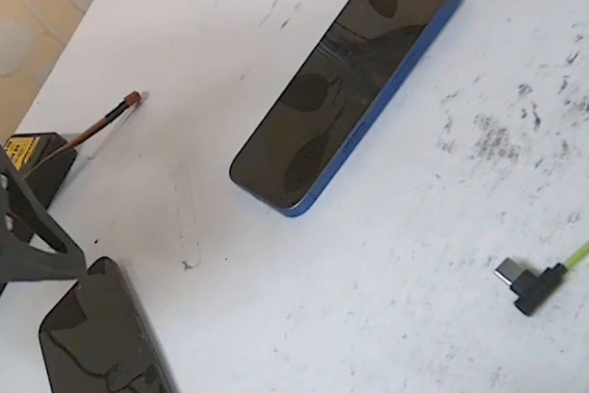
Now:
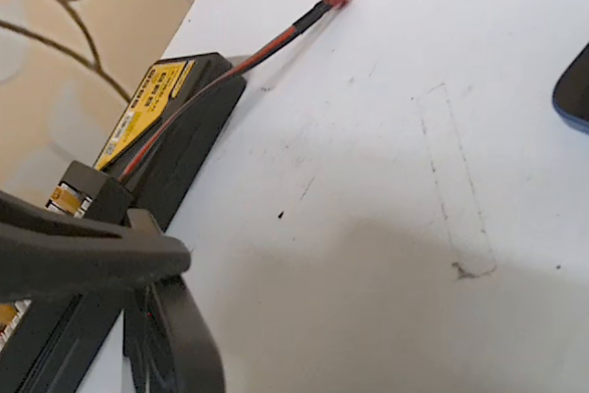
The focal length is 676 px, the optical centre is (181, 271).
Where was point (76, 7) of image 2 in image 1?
out of view
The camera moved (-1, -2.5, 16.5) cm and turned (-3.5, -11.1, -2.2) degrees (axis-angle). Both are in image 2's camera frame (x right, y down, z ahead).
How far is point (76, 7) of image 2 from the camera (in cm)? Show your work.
In image 1: out of view, so can't triangulate
Estimated depth ~ 55.0 cm
